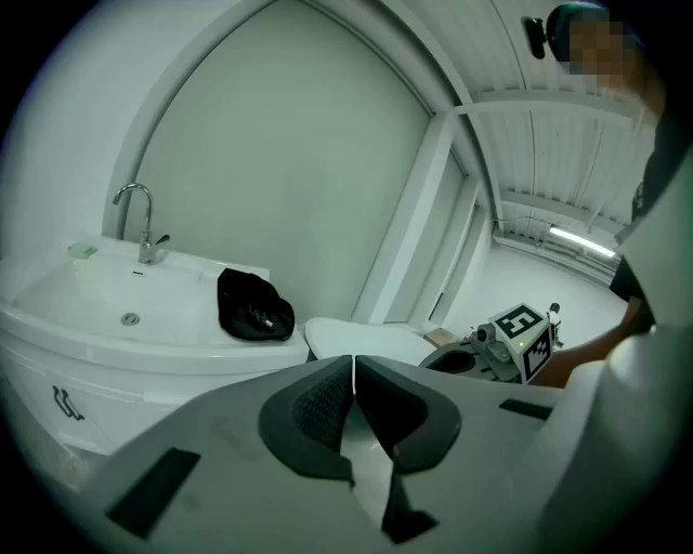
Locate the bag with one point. (255, 305)
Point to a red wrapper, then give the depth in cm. not visible
